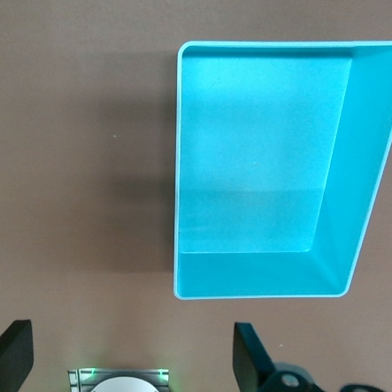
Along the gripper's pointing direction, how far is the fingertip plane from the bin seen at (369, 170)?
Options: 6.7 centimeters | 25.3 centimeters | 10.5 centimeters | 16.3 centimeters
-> 25.3 centimeters
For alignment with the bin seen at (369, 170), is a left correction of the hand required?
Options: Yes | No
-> No
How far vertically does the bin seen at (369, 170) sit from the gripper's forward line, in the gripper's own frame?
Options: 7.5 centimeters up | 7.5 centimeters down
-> 7.5 centimeters up
